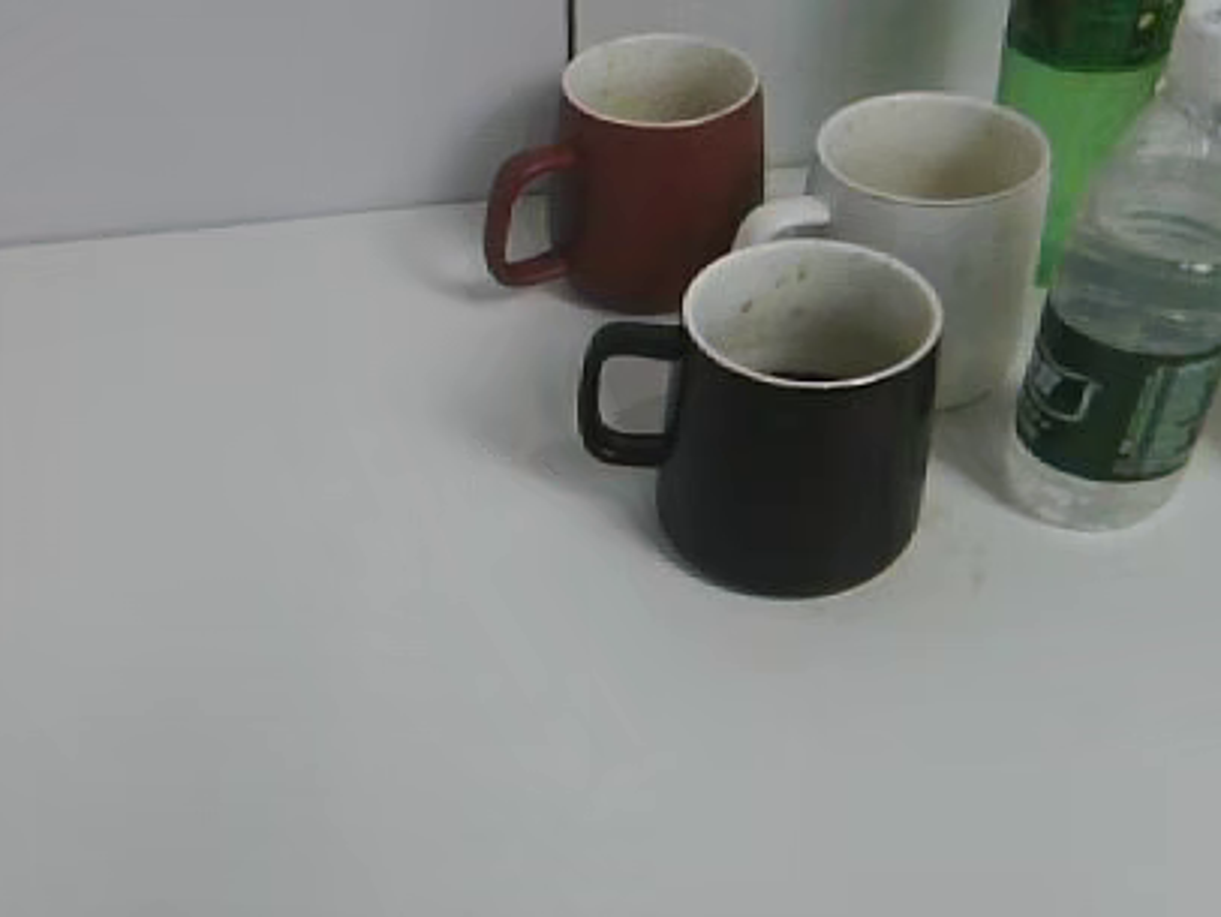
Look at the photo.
Determine whether the cup at (786,452) is narrower than 5 cm. (yes/no)
=> no
depth of the cup at (786,452)
Use centimeters. Leave out the unit.
=> 45.5
